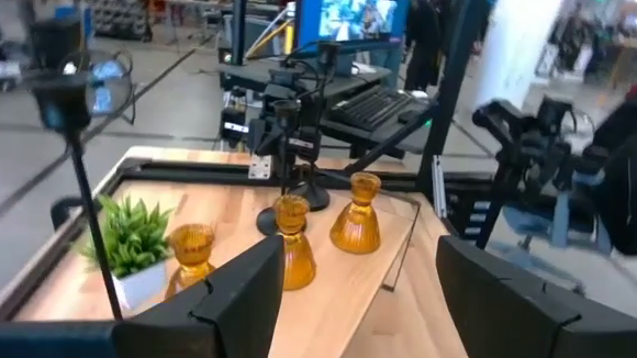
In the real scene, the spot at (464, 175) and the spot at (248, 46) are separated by 40.4 inches, point to point.
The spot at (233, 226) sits 28.5 inches from the camera.
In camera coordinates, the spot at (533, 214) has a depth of 63.0 inches.
